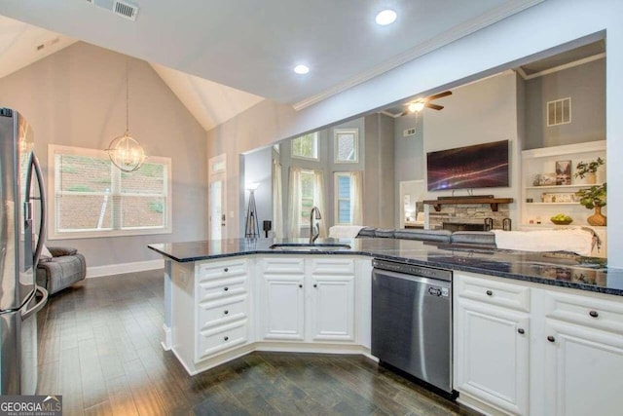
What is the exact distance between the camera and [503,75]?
6234mm

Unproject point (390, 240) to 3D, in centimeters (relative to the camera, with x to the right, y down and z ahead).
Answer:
(92, 37, 332)

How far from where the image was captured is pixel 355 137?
8.80m

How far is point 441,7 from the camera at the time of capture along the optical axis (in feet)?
6.79

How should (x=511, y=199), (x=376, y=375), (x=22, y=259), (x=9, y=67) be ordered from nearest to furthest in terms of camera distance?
(x=22, y=259) < (x=376, y=375) < (x=9, y=67) < (x=511, y=199)

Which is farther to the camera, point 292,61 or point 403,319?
point 292,61

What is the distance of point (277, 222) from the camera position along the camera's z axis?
7.11 metres

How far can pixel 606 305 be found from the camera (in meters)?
1.35

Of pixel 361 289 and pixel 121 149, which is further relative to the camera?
pixel 121 149

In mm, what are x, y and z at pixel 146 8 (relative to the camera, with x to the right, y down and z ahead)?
(-1221, -1477, 2113)

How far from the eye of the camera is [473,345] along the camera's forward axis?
1.82 metres

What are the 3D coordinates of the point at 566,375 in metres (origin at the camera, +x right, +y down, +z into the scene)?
(1.31, 0.86, 1.47)

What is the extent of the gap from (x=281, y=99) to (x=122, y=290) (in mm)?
3857

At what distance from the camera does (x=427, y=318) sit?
6.59ft

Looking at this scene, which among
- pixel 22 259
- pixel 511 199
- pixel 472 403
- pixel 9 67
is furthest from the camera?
pixel 511 199

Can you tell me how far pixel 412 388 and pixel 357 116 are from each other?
8.73 ft

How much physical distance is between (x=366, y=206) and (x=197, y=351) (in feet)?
23.3

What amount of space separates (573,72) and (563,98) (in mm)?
514

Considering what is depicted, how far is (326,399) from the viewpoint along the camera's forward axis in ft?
6.34

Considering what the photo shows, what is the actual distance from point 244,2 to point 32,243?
2.17m

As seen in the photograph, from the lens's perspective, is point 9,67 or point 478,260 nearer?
point 478,260

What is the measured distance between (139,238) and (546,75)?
9401 millimetres

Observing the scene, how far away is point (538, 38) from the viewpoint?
6.44 feet
